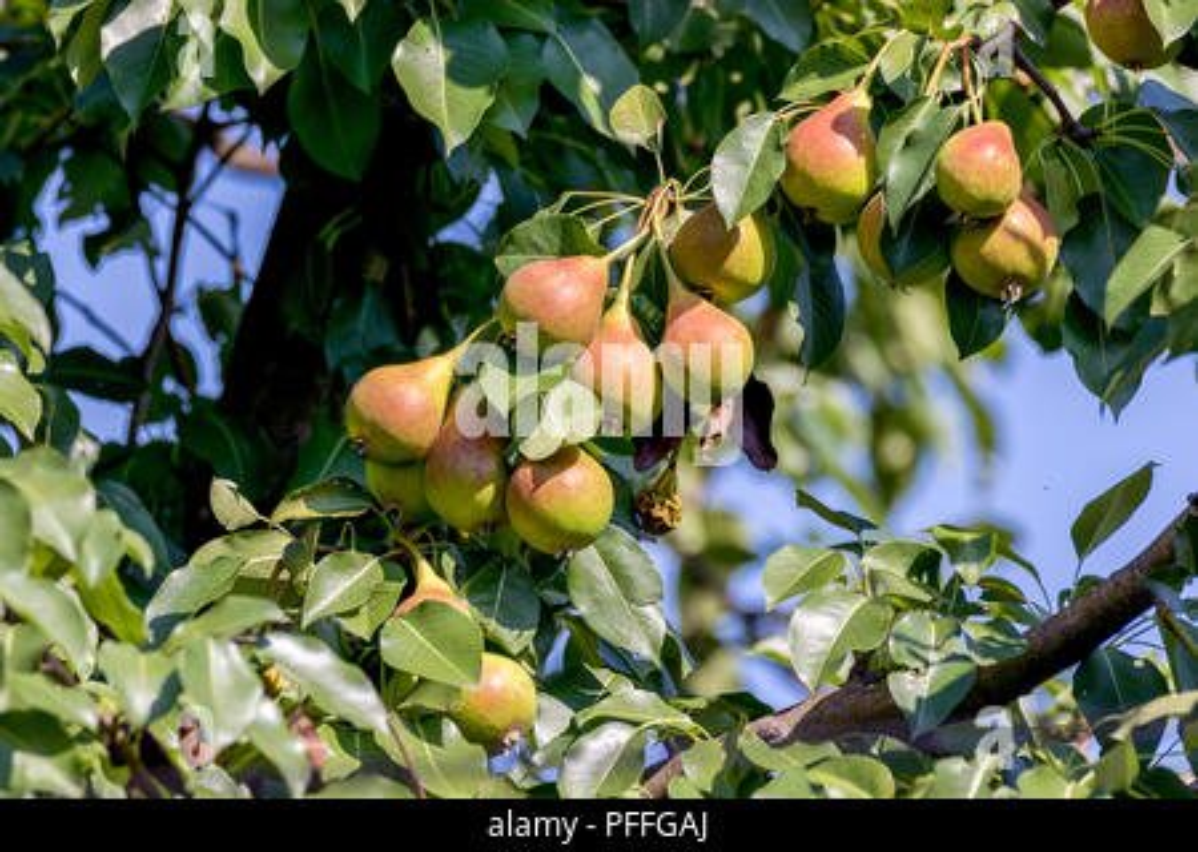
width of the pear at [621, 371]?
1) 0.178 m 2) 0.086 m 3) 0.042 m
3
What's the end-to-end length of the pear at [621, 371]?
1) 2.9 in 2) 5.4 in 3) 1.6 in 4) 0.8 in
1
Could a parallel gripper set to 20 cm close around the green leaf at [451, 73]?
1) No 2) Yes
2
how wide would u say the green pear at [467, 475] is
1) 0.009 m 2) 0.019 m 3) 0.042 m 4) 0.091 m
3
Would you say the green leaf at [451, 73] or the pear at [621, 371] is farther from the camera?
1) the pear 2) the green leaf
2
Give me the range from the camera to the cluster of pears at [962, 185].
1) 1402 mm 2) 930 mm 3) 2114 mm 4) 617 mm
1
